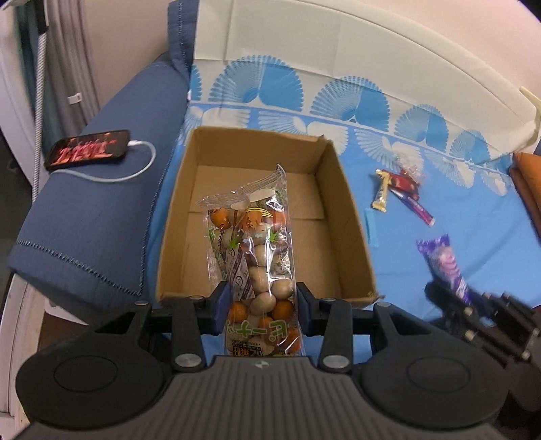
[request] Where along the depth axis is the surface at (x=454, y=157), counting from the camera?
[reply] 30.1 inches
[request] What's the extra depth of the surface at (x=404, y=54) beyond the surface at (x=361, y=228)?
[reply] 7.7 inches
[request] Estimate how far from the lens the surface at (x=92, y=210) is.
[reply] 11.8 inches
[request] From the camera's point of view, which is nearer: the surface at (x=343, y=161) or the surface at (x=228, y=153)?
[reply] the surface at (x=228, y=153)
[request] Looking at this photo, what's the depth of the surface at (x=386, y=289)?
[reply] 17.6 inches
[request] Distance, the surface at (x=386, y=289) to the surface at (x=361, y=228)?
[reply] 6.8 inches
